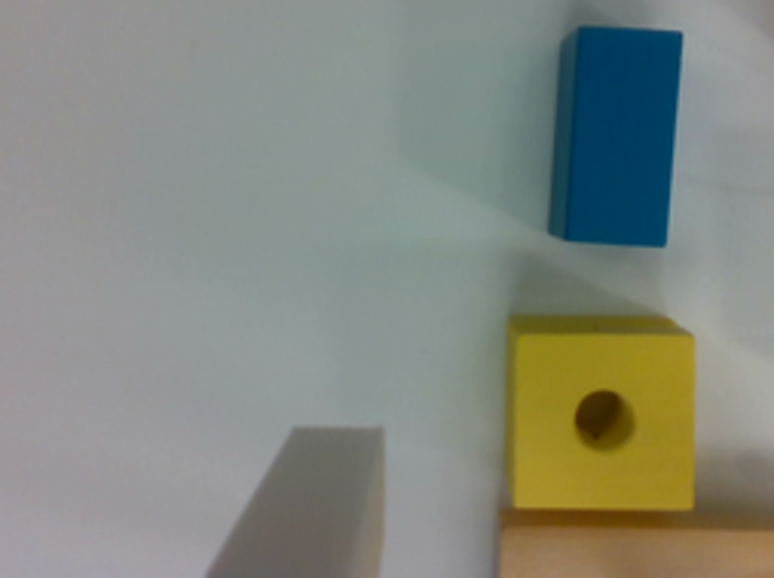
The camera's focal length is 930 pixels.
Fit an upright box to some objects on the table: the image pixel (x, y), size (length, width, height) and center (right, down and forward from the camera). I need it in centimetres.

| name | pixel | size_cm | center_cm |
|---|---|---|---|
| yellow block with hole | [601, 411] | [5.1, 5.1, 3.0] | [6.1, 3.4, 28.0] |

